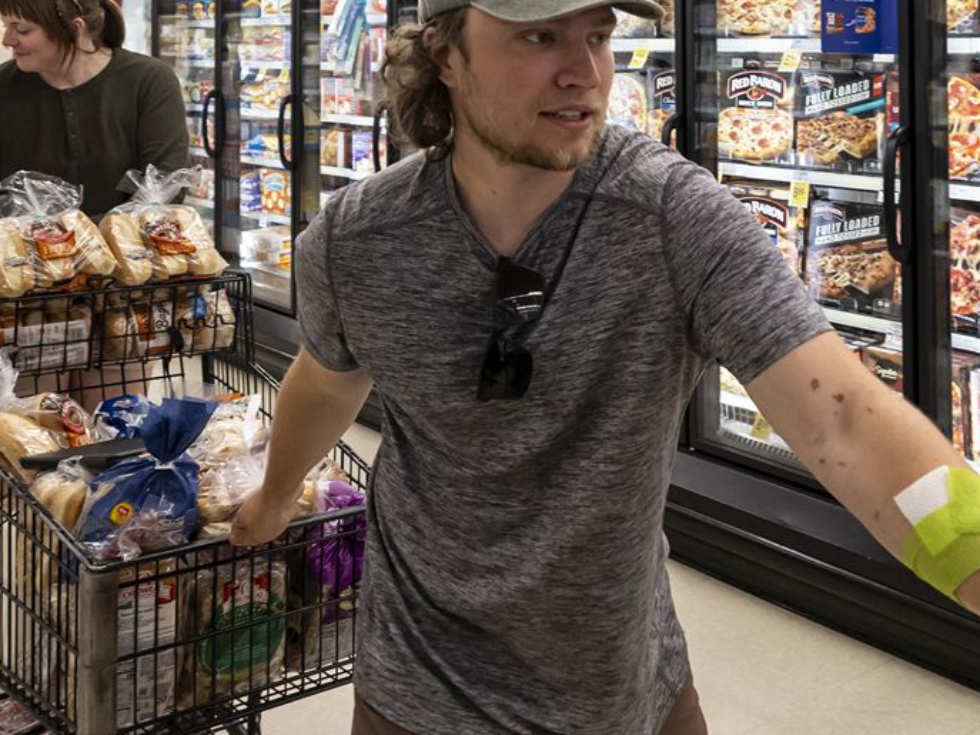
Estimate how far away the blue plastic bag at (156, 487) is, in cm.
192.8
